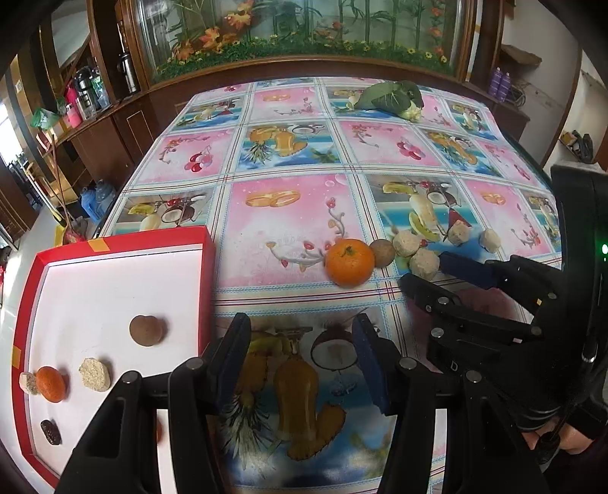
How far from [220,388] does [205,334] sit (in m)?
0.076

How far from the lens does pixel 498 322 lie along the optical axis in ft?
0.276

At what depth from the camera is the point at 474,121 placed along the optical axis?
0.375 meters

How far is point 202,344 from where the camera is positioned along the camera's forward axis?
0.126 m

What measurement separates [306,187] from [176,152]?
0.700 ft

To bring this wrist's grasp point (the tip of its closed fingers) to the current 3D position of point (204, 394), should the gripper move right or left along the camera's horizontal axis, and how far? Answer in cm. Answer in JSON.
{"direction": "left", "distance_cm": 3.3}

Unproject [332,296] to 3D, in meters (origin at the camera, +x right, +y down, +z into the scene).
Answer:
(0.023, 0.029, 0.170)

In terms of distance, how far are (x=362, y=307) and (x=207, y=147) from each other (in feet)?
0.972

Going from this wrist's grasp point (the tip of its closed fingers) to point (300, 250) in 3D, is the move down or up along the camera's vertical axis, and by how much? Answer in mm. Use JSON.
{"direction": "up", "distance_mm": 40}

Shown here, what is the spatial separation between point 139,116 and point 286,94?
3.661ft

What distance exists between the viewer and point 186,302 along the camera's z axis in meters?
0.160

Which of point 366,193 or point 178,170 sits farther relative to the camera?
point 178,170

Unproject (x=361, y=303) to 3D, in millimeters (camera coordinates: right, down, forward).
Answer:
(44, 34, 165)

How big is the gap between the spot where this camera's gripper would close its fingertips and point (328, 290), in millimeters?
48

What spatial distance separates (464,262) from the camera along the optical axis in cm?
14.9

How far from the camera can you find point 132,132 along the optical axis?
0.929 metres

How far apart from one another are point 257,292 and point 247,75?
119.0cm

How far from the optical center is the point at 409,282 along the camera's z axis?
0.154 metres

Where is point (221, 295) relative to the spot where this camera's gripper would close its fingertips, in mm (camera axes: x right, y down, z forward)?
(-61, -6, 42)

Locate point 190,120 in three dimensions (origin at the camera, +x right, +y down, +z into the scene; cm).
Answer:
(-20.7, -25.5, 34.8)

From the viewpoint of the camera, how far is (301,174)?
0.246 meters

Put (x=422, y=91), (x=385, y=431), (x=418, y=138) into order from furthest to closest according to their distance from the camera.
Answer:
(x=422, y=91), (x=418, y=138), (x=385, y=431)

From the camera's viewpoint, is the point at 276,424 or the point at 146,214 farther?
the point at 146,214

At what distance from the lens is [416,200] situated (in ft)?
0.731

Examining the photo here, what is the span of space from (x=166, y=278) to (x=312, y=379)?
0.137 metres

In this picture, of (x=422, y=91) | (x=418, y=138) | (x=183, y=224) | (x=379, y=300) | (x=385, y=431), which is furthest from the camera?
(x=422, y=91)

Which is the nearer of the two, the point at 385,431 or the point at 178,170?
the point at 385,431
